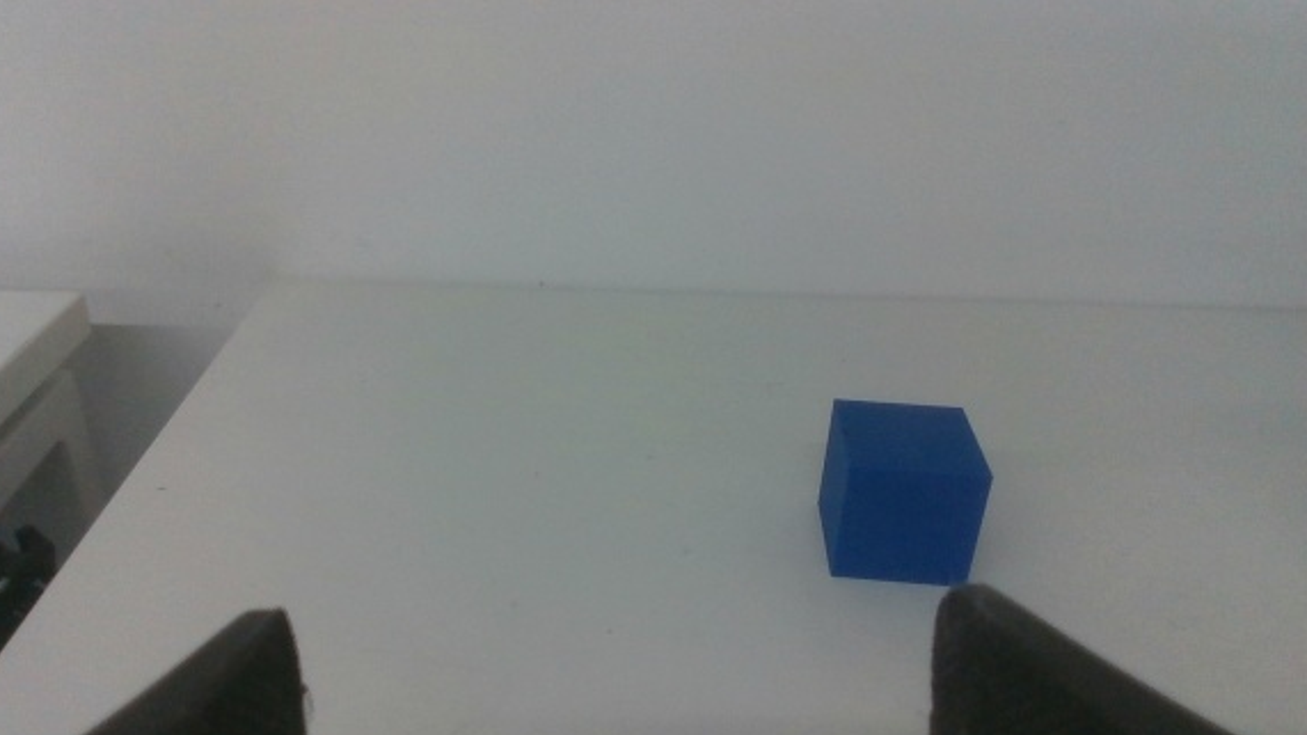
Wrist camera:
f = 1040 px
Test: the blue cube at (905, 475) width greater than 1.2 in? Yep.
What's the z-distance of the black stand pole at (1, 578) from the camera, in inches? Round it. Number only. 17
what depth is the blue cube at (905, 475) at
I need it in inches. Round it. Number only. 14
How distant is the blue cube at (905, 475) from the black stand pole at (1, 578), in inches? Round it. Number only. 14
